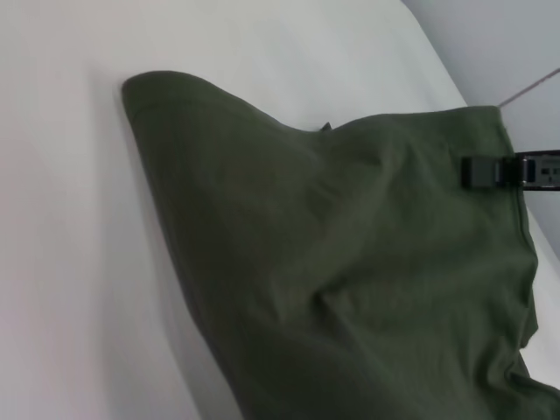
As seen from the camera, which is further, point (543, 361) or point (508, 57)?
point (508, 57)

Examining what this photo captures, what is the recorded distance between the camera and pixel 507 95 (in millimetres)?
804

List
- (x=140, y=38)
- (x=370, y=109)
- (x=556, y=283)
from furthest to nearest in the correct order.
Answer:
(x=556, y=283) > (x=370, y=109) > (x=140, y=38)

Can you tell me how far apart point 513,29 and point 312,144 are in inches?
22.56

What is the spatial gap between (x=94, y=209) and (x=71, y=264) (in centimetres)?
2.8

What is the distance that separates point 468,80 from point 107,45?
2.282 ft

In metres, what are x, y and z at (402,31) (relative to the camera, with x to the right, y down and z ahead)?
(0.168, -0.240, 0.703)

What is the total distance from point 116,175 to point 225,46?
153 millimetres

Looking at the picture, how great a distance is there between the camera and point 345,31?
0.534 m

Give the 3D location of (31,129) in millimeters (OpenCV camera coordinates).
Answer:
(-92, -32, 204)

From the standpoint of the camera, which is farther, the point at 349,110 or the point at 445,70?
the point at 445,70

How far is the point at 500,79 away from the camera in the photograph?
2.639 feet

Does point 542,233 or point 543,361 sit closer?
point 543,361

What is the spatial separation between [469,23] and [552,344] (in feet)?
1.638

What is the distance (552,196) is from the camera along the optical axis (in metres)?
0.793

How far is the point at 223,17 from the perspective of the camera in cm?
36.0

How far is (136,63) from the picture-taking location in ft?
0.883

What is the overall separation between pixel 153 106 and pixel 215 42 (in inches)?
3.85

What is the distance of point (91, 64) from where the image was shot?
245 millimetres

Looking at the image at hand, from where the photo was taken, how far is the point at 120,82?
25.4 cm

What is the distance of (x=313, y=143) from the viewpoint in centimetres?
36.4

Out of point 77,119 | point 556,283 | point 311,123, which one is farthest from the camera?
point 556,283

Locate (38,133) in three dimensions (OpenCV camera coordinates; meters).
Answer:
(-0.090, -0.031, 0.206)
